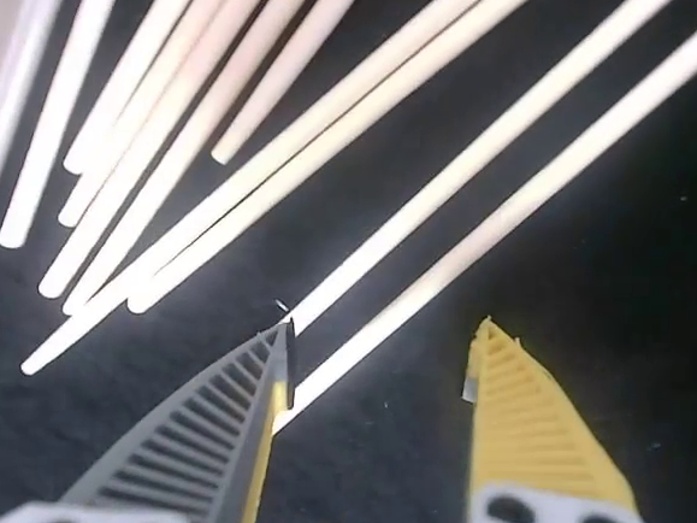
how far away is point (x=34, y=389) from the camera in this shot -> 6.7 inches
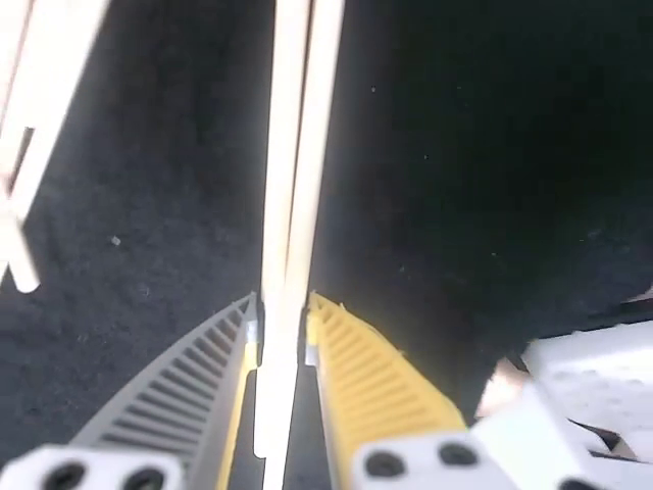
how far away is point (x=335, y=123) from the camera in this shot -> 6.0 inches
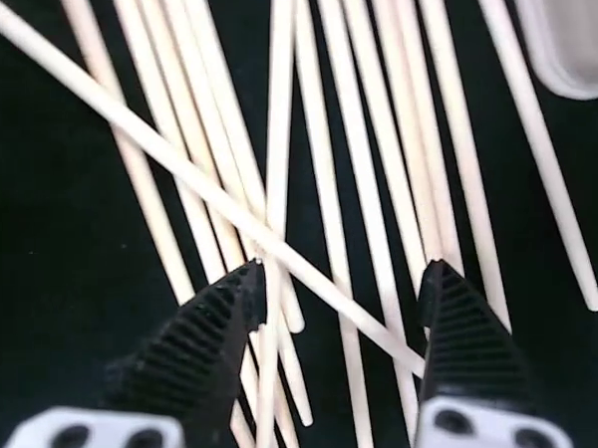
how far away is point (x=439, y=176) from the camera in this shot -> 5.4 inches
